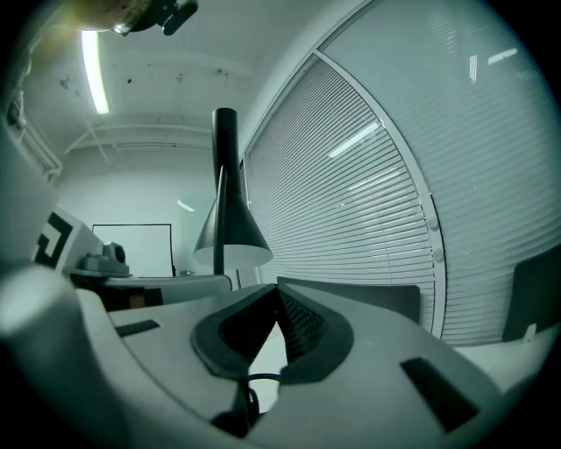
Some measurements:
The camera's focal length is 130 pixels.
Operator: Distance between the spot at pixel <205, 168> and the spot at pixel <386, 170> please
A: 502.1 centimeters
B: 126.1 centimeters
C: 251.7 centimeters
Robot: C
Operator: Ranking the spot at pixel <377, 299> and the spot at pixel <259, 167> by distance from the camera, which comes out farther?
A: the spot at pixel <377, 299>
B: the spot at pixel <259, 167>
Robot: B
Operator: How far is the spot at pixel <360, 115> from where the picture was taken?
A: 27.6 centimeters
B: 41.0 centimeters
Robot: B
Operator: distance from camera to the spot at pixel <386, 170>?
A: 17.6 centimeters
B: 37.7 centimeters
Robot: B
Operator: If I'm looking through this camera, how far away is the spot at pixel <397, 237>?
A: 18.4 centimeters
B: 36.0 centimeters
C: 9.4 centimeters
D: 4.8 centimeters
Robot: B
